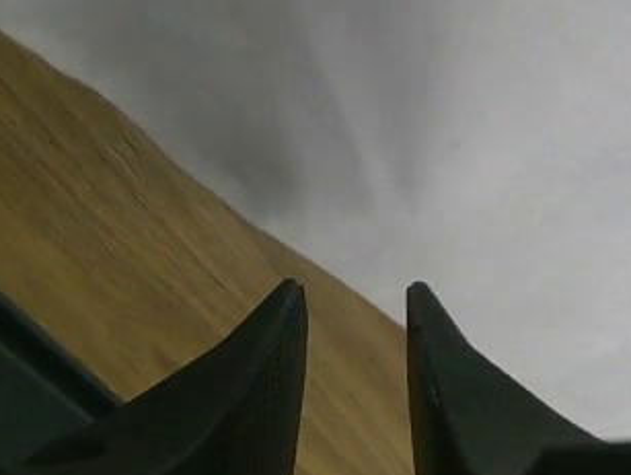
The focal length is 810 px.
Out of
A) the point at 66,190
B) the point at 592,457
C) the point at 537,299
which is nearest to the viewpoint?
the point at 592,457

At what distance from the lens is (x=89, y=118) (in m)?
0.146

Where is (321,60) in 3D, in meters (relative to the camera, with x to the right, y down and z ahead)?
(0.001, -0.031, 0.140)

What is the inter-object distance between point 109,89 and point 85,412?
98 millimetres

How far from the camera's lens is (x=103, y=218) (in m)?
0.163

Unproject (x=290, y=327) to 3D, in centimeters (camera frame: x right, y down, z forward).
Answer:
(-0.4, 1.5, 13.4)

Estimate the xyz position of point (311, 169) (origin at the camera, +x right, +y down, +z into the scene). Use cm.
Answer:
(-0.1, -1.3, 15.7)

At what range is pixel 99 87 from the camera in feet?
0.464

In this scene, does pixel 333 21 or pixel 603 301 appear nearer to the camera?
pixel 333 21

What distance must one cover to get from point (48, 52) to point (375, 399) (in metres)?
0.123

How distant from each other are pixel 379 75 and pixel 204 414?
7.5 centimetres

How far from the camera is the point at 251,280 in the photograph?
17.9cm

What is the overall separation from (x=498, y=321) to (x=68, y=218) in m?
0.099

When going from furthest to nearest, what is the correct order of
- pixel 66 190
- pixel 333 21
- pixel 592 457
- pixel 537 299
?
pixel 537 299 > pixel 66 190 > pixel 333 21 > pixel 592 457

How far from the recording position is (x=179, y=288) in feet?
0.586

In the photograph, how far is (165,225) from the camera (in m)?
0.166

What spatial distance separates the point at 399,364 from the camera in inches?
8.02

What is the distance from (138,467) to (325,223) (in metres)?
0.099

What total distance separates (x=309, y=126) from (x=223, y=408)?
71mm

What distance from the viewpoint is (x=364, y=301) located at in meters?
0.186

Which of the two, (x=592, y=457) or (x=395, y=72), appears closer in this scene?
(x=592, y=457)

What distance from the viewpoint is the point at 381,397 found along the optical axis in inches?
8.39
